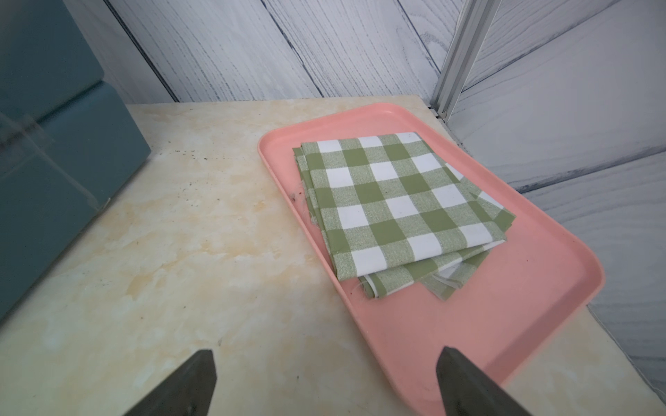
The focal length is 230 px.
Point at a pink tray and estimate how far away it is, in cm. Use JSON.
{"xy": [539, 276], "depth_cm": 18.9}
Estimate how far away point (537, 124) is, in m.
0.296
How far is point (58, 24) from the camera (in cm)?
17.1
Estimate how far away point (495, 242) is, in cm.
20.0
